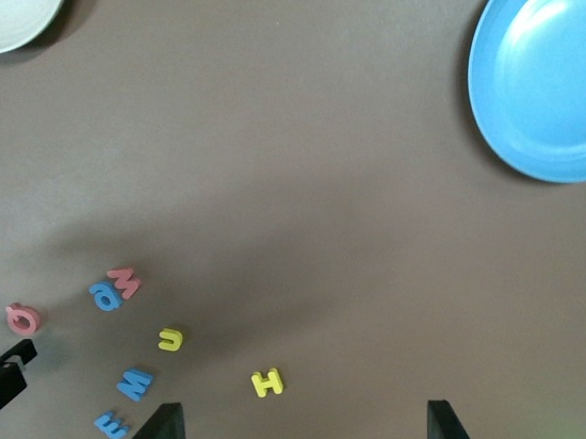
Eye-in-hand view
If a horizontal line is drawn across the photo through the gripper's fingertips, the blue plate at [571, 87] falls above it.
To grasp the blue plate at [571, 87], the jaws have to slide right.
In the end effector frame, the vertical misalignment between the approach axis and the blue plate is 186 millimetres up.
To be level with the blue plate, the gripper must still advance 221 millimetres.
